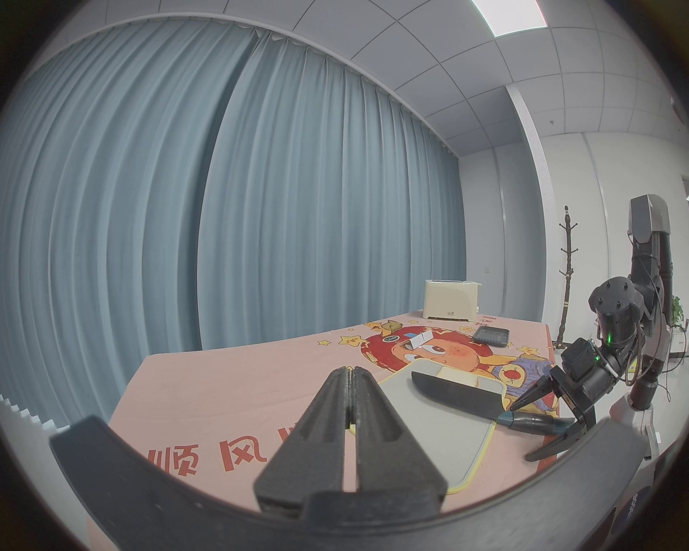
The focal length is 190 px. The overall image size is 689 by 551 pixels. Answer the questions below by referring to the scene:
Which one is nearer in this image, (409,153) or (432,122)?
(409,153)

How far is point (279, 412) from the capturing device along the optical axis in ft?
0.730

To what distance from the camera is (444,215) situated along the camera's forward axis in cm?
215.4

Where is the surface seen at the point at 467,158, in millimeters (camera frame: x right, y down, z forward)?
(2078, -1961, 2466)

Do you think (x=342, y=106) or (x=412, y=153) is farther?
(x=412, y=153)

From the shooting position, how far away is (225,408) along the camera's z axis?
20.8 centimetres

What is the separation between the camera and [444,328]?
605mm

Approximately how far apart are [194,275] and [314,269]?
0.631 metres

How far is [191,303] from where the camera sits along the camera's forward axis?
0.689m

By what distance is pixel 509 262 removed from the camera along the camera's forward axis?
2.110 meters

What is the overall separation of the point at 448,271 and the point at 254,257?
2234mm

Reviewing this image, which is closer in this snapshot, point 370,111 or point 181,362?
point 181,362

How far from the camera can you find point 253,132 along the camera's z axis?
2.716 ft

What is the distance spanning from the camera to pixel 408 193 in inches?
65.59

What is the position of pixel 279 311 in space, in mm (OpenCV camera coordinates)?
(-350, 197, 979)

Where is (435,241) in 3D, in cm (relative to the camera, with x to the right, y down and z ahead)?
(104.3, -38.3, 199.0)

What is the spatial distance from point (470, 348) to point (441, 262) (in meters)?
1.901

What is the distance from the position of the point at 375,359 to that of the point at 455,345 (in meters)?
0.245

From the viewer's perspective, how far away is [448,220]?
221.6cm

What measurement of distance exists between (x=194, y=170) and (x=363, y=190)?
42.56 inches

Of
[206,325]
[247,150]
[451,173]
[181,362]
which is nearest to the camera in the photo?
[181,362]

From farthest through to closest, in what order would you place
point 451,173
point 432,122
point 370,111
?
point 451,173 → point 432,122 → point 370,111

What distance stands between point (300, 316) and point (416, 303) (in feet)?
3.921
